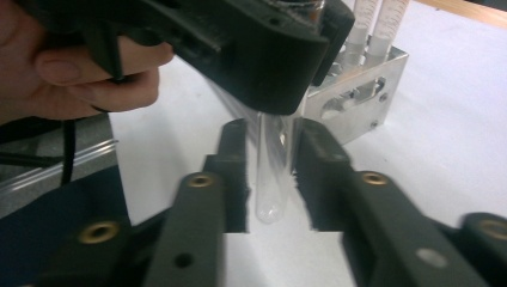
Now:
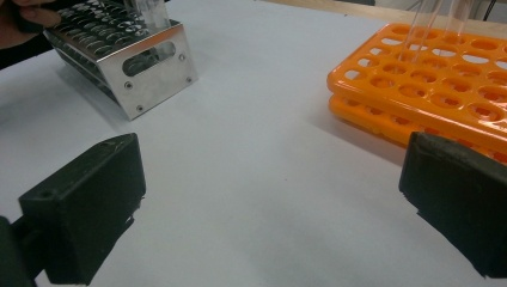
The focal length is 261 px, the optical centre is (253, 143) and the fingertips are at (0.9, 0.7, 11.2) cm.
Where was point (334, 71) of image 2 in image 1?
out of view
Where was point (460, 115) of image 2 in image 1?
out of view
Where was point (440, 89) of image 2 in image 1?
out of view
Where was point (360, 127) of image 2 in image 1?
out of view
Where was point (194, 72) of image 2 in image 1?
[384, 115]
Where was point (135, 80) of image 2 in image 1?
[326, 123]
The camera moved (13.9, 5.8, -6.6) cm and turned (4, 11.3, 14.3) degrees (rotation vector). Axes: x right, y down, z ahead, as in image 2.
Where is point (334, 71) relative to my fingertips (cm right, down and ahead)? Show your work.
Same point in image 1: out of view, so can't triangulate
Depth ≈ 22.4 cm
Right of the camera = (x - centre x) × depth / focal length = (334 - 253) × 22.4 / 261 = 7.0 cm
Down from the camera = (y - centre y) × depth / focal length = (71 - 143) × 22.4 / 261 = -6.2 cm
From the fingertips = (right, down, depth) - fingertips = (7.0, -6.2, 22.4) - (0.9, 0.7, 11.2) = (6.1, -6.9, 11.2) cm
Would the fingertips close on that exact spot? no
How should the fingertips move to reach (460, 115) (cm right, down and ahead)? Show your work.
Same point in image 1: out of view, so can't triangulate
Depth ≈ 16.8 cm
Right of the camera ≈ 13.5 cm
Down from the camera ≈ -1.8 cm
From the fingertips = (right, down, depth) - fingertips = (13.5, -1.8, 16.8) - (0.9, 0.7, 11.2) = (12.6, -2.5, 5.6) cm
Would the fingertips close on that exact spot? no
